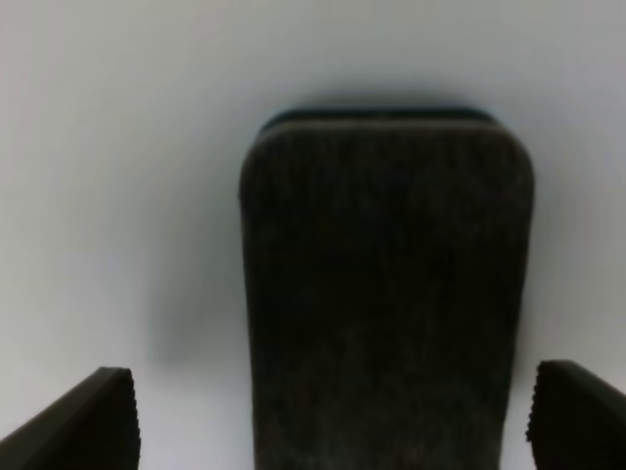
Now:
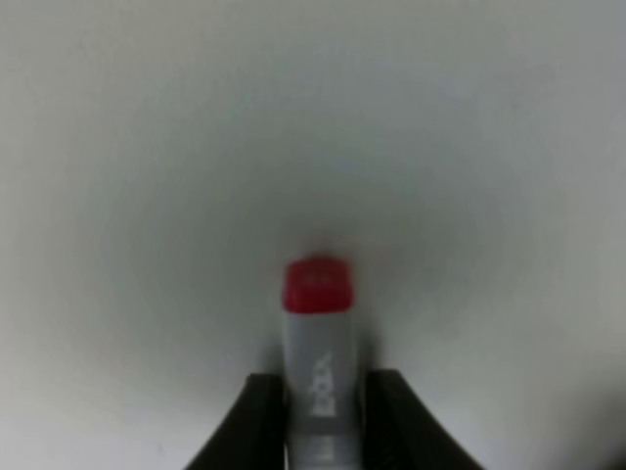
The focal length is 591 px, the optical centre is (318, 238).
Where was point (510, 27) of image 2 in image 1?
out of view
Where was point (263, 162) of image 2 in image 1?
out of view
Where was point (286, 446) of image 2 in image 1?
on the gripper
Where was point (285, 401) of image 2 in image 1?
on the gripper
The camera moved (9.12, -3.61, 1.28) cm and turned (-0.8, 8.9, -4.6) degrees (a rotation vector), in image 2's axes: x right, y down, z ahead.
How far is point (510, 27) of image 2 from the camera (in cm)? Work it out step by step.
Match in image 1: out of view, so can't triangulate
Depth by eye ≈ 10.0 cm
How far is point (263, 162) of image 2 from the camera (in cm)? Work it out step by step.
Match in image 1: out of view, so can't triangulate
Depth by eye ≈ 10.3 cm
